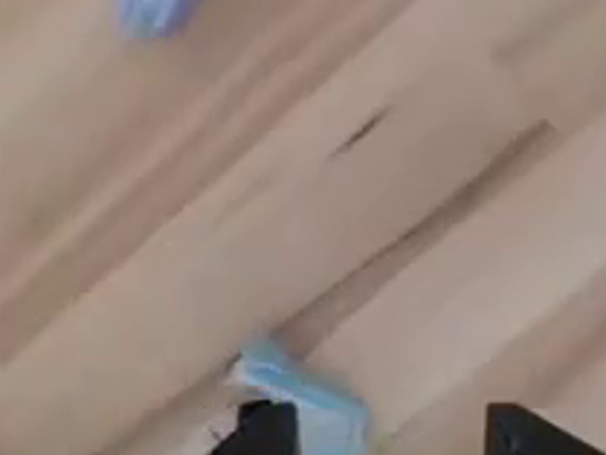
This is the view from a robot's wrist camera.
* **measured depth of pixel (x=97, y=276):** 34.9cm
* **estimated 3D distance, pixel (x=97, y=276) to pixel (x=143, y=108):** 6.4cm
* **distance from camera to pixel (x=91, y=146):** 34.4cm
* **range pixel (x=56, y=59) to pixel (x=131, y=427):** 13.9cm
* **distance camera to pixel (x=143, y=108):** 34.0cm
